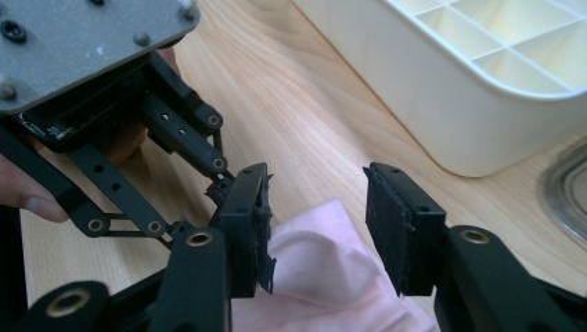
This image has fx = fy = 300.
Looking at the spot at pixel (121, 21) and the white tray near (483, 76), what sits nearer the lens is the spot at pixel (121, 21).
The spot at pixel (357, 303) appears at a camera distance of 15.1 cm.
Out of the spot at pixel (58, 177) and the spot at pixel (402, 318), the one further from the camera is the spot at pixel (402, 318).
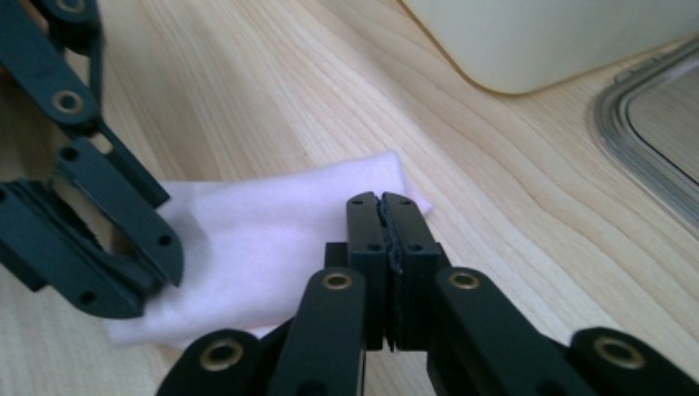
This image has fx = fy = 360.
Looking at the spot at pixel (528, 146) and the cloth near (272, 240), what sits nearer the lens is the cloth near (272, 240).
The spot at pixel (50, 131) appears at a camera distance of 14.0 cm.
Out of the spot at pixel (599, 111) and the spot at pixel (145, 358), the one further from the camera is the spot at pixel (599, 111).
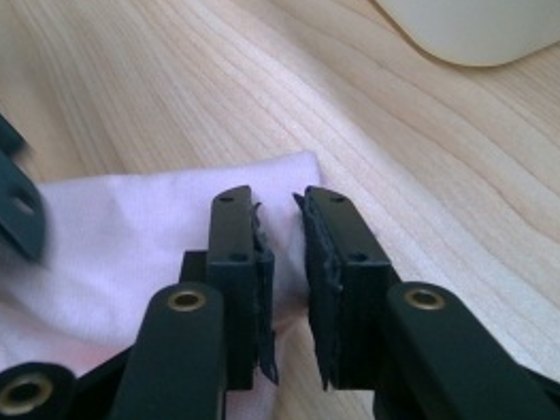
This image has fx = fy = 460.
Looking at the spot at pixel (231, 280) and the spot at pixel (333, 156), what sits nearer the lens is the spot at pixel (231, 280).
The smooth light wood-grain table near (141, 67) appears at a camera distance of 16.3 cm.
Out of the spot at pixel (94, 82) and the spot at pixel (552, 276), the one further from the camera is the spot at pixel (94, 82).
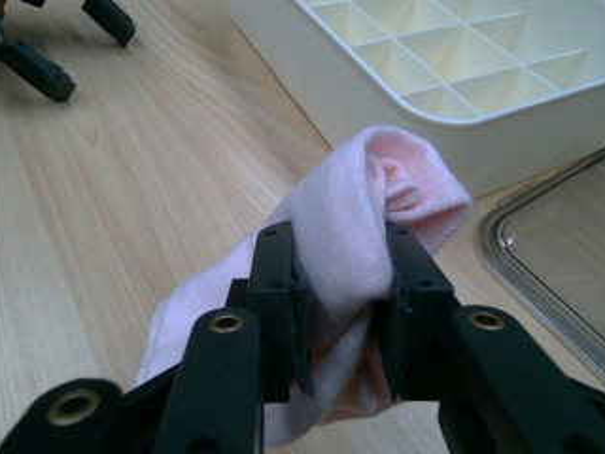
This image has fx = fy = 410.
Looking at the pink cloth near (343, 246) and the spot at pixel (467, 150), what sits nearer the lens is the pink cloth near (343, 246).
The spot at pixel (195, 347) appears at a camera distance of 6.2 cm.
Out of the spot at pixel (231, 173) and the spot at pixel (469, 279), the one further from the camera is the spot at pixel (231, 173).
